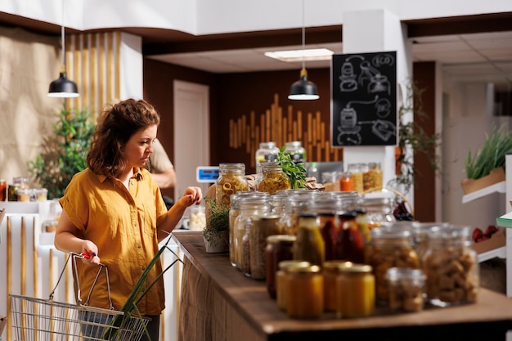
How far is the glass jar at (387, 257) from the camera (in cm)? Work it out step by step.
Edge pixels: (385, 226), (385, 302)
True size ≈ 16.3 cm
Size in pixels = 302 − 226 = 76 px
Focal length ≈ 750 px
Depth = focal length × true size / size in pixels = 750 × 16.3 / 76 = 160.9 cm
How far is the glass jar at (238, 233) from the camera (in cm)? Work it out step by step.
Edge pixels: (256, 193), (239, 269)
True size ≈ 21.7 cm
Size in pixels = √((256 − 239)² + (269 − 193)²) = 78 px
Depth = focal length × true size / size in pixels = 750 × 21.7 / 78 = 208.7 cm
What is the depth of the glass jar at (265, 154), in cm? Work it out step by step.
Edge pixels: (259, 143), (259, 165)
True size ≈ 22.4 cm
Size in pixels = 165 − 143 = 22 px
Depth = focal length × true size / size in pixels = 750 × 22.4 / 22 = 763.6 cm
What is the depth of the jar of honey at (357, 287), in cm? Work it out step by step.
Edge pixels: (355, 264), (355, 317)
True size ≈ 10.6 cm
Size in pixels = 317 − 264 = 53 px
Depth = focal length × true size / size in pixels = 750 × 10.6 / 53 = 150.0 cm
